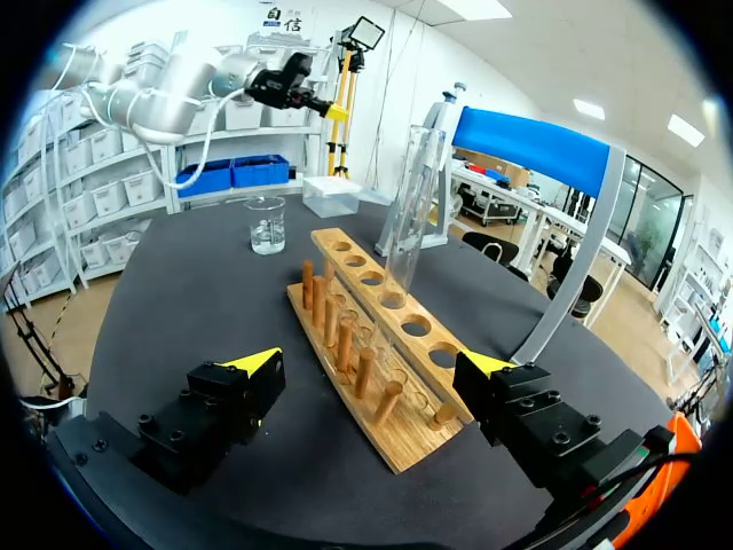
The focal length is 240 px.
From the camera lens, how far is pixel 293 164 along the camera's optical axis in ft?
6.921

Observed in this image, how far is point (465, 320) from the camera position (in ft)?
0.972

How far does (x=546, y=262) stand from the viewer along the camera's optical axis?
2.449m

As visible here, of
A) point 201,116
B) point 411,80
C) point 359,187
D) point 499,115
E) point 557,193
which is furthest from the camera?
point 557,193

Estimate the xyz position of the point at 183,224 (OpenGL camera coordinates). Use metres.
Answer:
(-0.446, 0.103, -0.440)

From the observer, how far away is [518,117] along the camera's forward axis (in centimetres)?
21.7

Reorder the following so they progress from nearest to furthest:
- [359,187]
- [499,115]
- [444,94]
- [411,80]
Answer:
[499,115]
[444,94]
[359,187]
[411,80]

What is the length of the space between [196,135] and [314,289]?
5.433ft

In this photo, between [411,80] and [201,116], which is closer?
[201,116]

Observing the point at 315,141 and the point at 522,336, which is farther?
the point at 315,141

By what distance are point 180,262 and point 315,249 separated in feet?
0.810

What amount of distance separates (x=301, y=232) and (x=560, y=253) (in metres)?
3.137

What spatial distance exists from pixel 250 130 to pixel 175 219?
1.183 meters

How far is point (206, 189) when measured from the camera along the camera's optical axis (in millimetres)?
1300

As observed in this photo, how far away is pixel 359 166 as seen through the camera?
248.7 centimetres

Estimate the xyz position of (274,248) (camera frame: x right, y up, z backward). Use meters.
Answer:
(-0.158, 0.032, -0.371)

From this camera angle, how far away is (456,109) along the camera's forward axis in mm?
266

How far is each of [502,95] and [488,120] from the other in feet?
14.593

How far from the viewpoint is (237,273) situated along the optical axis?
0.319 metres

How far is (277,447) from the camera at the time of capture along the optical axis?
0.139 m

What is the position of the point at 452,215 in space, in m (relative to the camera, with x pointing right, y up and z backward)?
(1.033, 0.655, -2.904)

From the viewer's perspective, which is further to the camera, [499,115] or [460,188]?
[460,188]

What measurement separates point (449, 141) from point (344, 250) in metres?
0.212
